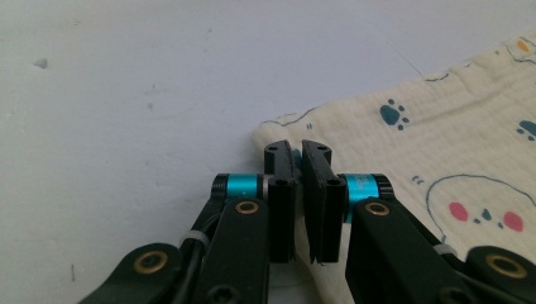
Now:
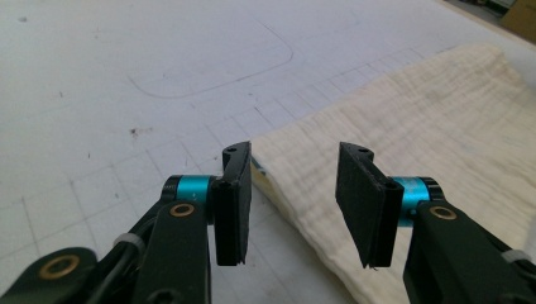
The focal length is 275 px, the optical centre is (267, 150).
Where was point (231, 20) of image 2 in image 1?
[366, 64]
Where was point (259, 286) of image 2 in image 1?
out of view
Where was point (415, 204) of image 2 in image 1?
on the gripper
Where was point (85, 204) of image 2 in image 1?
out of view
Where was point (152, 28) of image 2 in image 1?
[239, 82]
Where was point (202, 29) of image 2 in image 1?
[321, 86]
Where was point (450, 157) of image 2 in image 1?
out of view
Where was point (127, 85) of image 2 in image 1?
hidden
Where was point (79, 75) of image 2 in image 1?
[110, 208]
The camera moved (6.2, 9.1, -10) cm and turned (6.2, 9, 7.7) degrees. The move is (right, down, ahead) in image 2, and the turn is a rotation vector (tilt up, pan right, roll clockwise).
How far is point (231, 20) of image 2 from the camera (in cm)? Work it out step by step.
Same point in image 1: (366, 64)
Lens distortion: small
Without the rotation = (366, 64) rotated by (-6.2, -9, -7.7) degrees = (308, 90)
Disparity in x = 308 - 231 = 77 px
Pixels from centre = 308 - 267 = 41 px
Depth = (focal length * move right - pixels from centre * move ahead) / disparity = (275 * 6.2 - 41 * (-10)) / 77 = (1705 - (-410)) / 77 = 2115 / 77 = 27.5 cm
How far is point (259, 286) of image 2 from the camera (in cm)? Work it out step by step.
Same point in image 1: out of view, so can't triangulate
Depth ~ 12.2 cm
